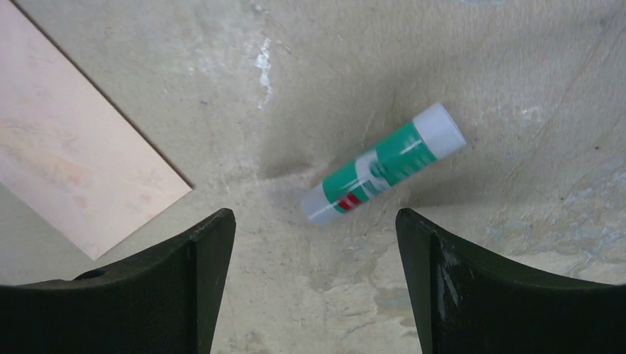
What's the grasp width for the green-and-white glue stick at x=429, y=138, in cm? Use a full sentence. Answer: The green-and-white glue stick at x=429, y=138 measures 1.7 cm across.
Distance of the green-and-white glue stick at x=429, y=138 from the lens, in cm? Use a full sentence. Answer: Seen from the camera, the green-and-white glue stick at x=429, y=138 lies at a depth of 11.9 cm.
